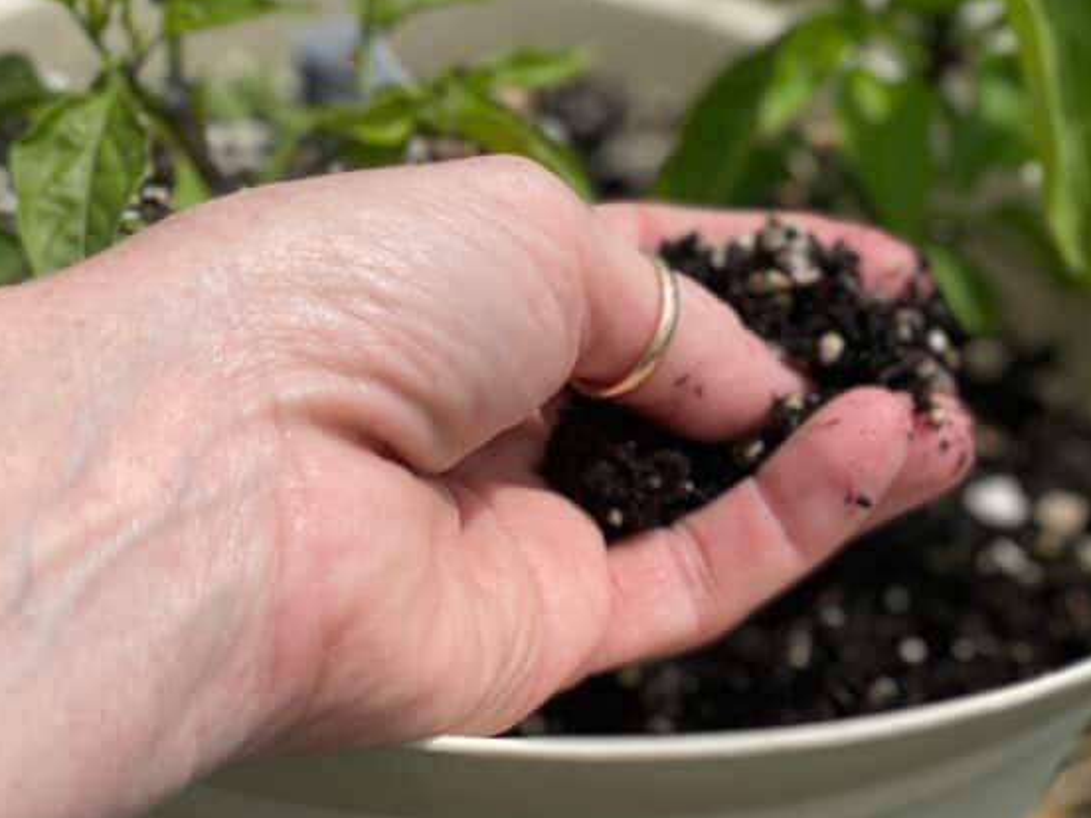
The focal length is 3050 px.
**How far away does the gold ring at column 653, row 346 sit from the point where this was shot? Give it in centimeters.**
Its depth is about 44.8 centimeters.

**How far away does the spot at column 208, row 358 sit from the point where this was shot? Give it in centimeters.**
Its depth is about 39.8 centimeters.

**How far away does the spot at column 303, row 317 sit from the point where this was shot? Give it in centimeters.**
Its depth is about 40.2 centimeters.

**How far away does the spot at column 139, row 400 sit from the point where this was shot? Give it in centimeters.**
Its depth is about 39.3 centimeters.

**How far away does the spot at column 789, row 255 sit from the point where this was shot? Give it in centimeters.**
Its depth is about 47.6 centimeters.

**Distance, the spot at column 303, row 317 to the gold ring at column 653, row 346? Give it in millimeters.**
About 66 millimeters.

